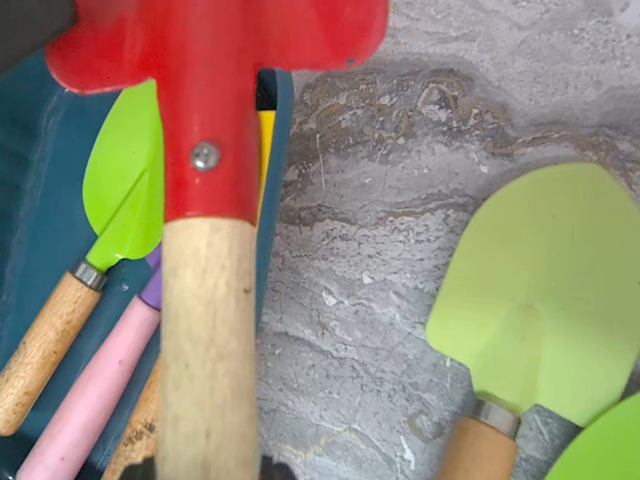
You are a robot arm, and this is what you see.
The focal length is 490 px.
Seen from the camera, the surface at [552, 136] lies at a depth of 0.244 m.
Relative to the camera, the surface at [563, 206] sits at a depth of 0.235 m.
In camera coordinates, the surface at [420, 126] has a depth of 0.247 m.
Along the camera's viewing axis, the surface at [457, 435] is 0.217 m out.
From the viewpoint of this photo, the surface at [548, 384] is 0.229 m away.
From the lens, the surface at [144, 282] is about 0.242 m away.
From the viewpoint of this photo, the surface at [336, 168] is 0.248 m away.
